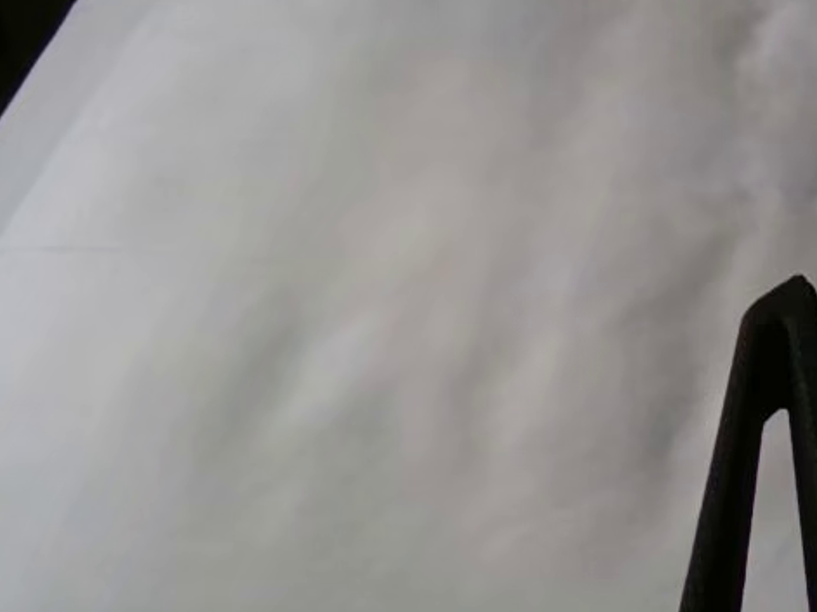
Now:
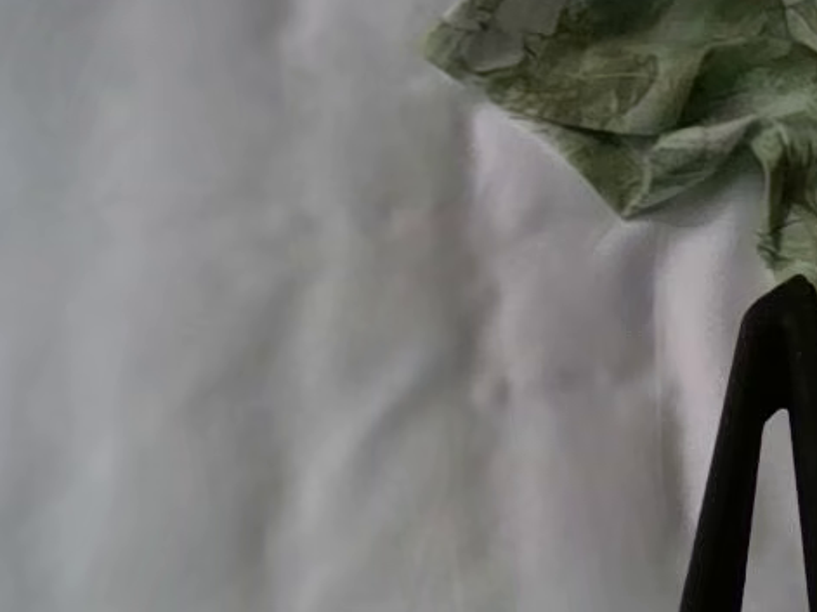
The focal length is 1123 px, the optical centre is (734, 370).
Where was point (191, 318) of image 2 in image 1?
[635, 254]
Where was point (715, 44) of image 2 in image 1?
out of view
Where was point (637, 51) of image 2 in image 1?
out of view
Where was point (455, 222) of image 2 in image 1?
out of view
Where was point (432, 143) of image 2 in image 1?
out of view
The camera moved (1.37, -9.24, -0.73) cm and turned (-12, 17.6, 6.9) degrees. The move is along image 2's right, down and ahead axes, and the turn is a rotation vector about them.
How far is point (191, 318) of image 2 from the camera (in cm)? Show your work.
In image 1: (635, 254)
Lens distortion: small
Corrected for the turn = (635, 254) rotated by (12, -17.6, -6.9) degrees = (220, 23)
Shift in y = 23 − 318 = -295 px
Pixels from centre = 23 − 370 = -347 px
Depth = (focal length × move down − pixels from centre × move ahead) ÷ shift = (1123 × (-9.24) − (-347) × (-0.73)) ÷ (-295) = (-10376.52 − 253.31) ÷ (-295) = -10629.83 ÷ (-295) = 36.0 cm
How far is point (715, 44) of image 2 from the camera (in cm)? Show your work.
In image 1: out of view, so can't triangulate
Estimated depth ≈ 44.0 cm
